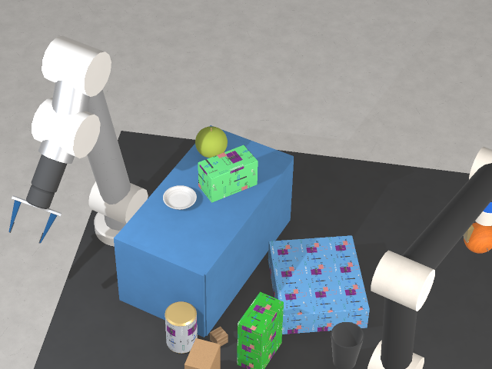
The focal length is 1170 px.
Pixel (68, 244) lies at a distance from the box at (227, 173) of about 1.64 m.
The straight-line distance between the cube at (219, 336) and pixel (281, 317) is 0.16 m.
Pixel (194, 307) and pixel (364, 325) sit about 0.42 m from each other.
